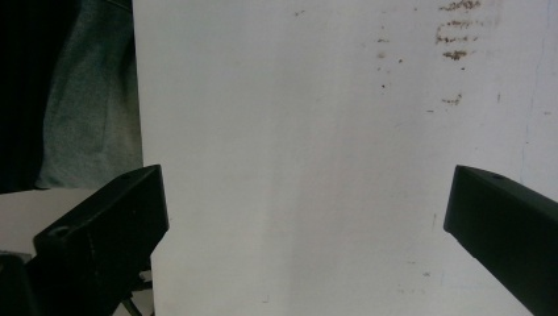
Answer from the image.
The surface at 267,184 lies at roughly two hundred thirty millimetres from the camera.
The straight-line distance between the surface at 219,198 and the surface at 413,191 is one hundred fifty-seven millimetres.
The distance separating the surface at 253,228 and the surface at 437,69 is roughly one hundred eighty-nine millimetres.
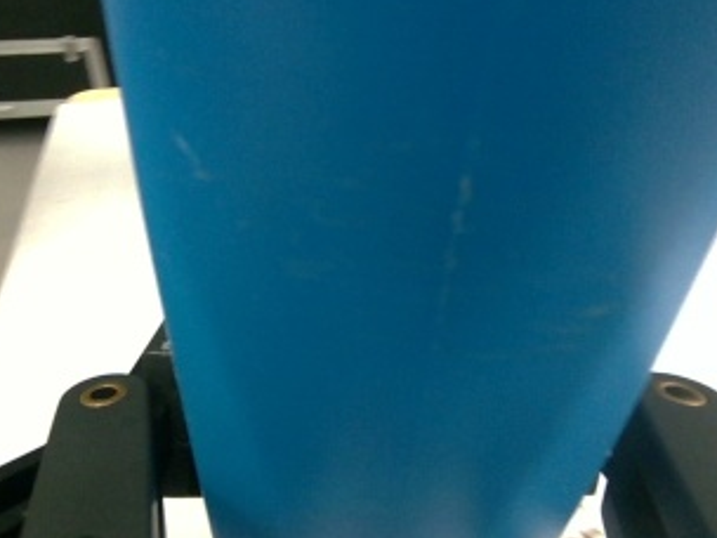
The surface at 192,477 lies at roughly seventy-eight millimetres from the camera.
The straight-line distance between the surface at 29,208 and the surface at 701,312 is four hundred twenty-six millimetres.
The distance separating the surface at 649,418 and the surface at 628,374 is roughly twenty millimetres.
